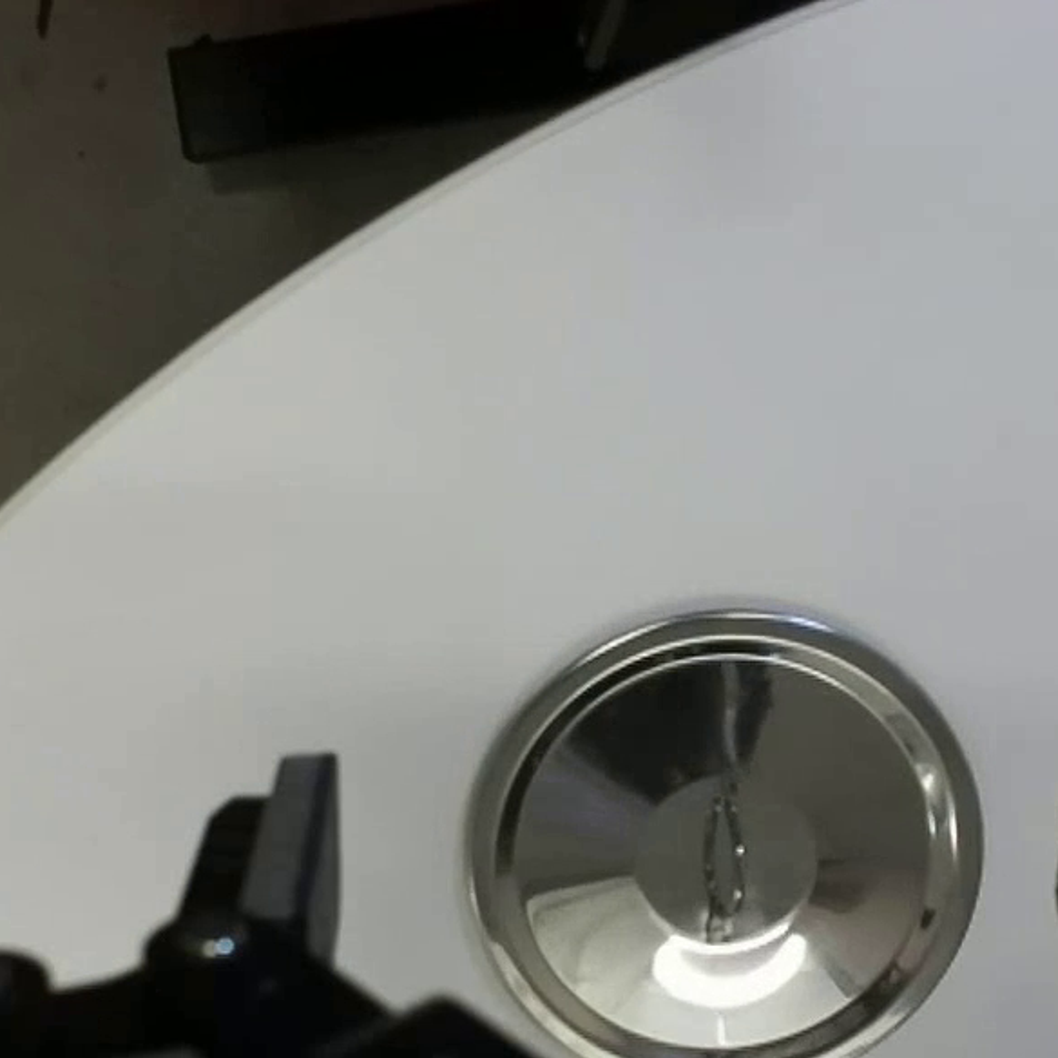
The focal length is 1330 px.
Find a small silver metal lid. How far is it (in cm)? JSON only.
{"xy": [723, 803], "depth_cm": 26.9}
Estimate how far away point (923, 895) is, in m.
0.27
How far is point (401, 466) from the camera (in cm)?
25.8
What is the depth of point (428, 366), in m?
0.25
